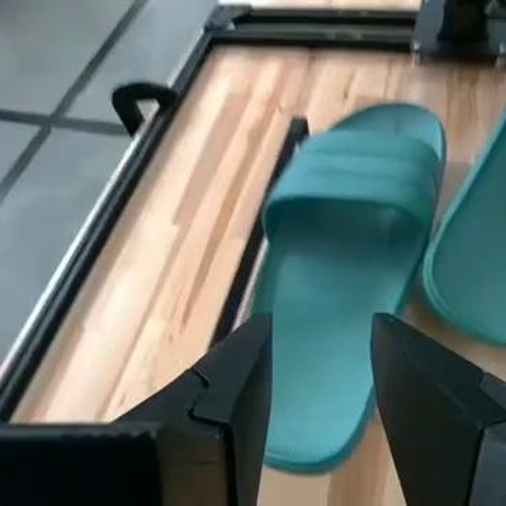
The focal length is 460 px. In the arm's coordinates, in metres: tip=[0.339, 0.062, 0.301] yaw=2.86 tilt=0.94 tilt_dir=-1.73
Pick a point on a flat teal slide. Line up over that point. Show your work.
Flat teal slide: at (349, 253)
Where the gripper would land: (359, 445)
Error right in the image ~ 0.003 m
Error up in the image ~ 0.108 m
Image right, in the arm's axes = (cos(yaw), sin(yaw)) = (cos(2.86), sin(2.86)) = (-0.961, 0.278)
Image up, in the arm's axes = (-sin(yaw), cos(yaw)) = (-0.278, -0.961)
Move = error right * image right + error up * image up = 0.003 * (-0.961, 0.278) + 0.108 * (-0.278, -0.961) = (-0.033, -0.103) m
Goal = tip + move = (0.339, 0.062) + (-0.033, -0.103) = (0.306, -0.041) m
Length of the move = sqrt((-0.033)**2 + (-0.103)**2) = 0.108 m
Lined up before moving (within 0.02 m)? 0.108 >= 0.02, so no
